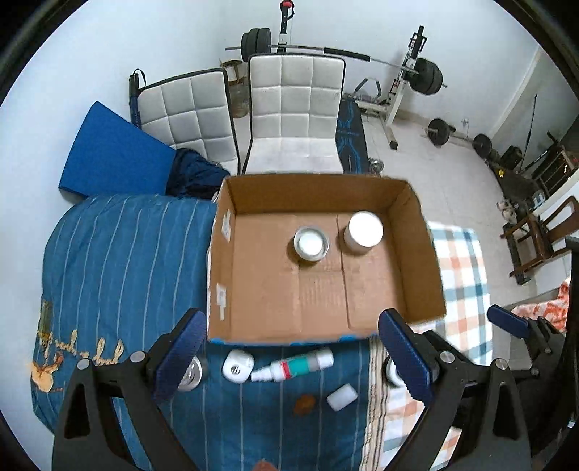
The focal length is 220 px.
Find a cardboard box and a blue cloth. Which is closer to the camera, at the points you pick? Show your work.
Cardboard box: at (264, 296), depth ≈ 36.8 cm
Blue cloth: at (113, 157), depth ≈ 49.0 cm
Compare the depths: 36.8 < 49.0
Answer: cardboard box
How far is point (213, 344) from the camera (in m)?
0.333
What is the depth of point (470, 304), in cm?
37.3
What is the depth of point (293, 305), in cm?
36.4
